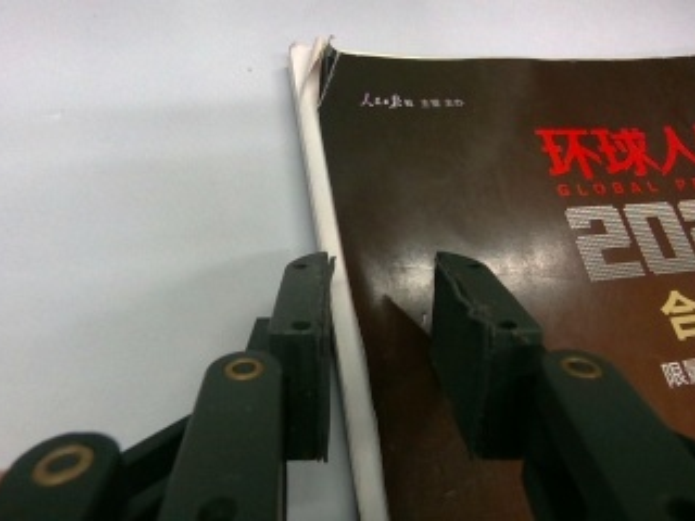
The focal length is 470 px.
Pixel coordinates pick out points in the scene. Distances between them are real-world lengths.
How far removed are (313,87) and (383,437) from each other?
0.292 feet

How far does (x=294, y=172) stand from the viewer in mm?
124

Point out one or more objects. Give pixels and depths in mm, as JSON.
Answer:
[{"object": "cover", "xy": [589, 326], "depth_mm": 105}]

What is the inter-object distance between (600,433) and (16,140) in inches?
5.29

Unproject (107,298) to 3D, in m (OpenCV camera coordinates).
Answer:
(-0.053, 0.008, 0.103)

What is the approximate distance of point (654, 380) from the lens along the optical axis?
10.3 cm

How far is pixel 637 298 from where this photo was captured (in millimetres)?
112

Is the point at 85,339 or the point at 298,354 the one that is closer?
the point at 298,354

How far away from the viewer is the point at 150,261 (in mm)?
109

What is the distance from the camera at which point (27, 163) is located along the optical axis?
0.366 ft

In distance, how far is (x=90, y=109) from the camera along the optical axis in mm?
122

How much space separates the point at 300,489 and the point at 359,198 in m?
0.061

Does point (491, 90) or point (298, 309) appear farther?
point (491, 90)

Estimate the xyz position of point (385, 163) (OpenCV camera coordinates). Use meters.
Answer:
(0.009, -0.024, 0.115)

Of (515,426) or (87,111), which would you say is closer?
(515,426)

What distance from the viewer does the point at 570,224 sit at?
0.120 metres

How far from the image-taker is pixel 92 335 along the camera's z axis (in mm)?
100

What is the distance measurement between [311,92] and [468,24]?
75 mm
